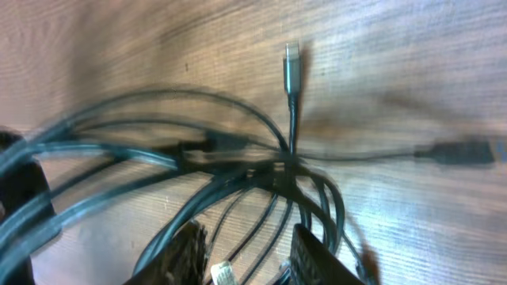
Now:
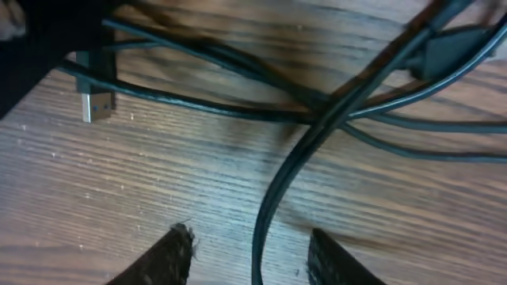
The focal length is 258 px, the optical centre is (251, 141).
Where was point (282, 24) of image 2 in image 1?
[271, 147]
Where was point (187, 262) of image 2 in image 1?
on the gripper
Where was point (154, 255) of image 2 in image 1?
on the gripper
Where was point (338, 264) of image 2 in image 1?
on the gripper
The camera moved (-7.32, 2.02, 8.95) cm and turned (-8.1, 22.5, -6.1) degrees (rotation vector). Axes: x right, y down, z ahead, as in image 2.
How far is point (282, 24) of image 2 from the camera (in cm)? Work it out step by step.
Match in image 1: (271, 147)
Lens distortion: small
Without the rotation = (271, 147) rotated by (8.1, -22.5, 6.1) degrees = (168, 106)
Disparity in x = 168 − 282 = -114 px
Pixels from centre = 168 − 251 = -83 px
Depth = (focal length × move right − pixels from centre × move ahead) ÷ disparity = (258 × (-7.32) − (-83) × 8.95) ÷ (-114) = (-1888.56 − (-742.85)) ÷ (-114) = -1145.71 ÷ (-114) = 10.1 cm
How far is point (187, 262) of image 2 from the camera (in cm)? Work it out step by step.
Match in image 1: it moves with the camera, so can't triangulate
Depth by eye ≈ 9.1 cm
